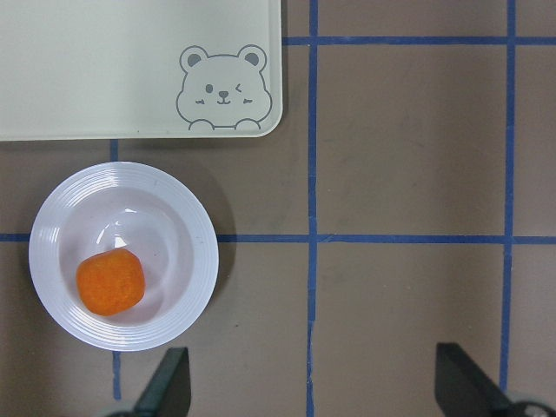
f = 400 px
[request] Let's figure out how wide the white round plate is.
a) 589 millimetres
b) 362 millimetres
c) 957 millimetres
d) 223 millimetres
[reply] d) 223 millimetres
[request] please estimate depth for the orange
a) 223 millimetres
b) 871 millimetres
c) 441 millimetres
d) 113 millimetres
[reply] c) 441 millimetres
[request] Please compute the straight-line distance between the white round plate at column 130, row 206 and the orange at column 109, row 277.
a) 93 millimetres
b) 57 millimetres
[reply] a) 93 millimetres
[request] What is the distance between the camera and the white round plate?
a) 184 millimetres
b) 301 millimetres
c) 491 millimetres
[reply] c) 491 millimetres
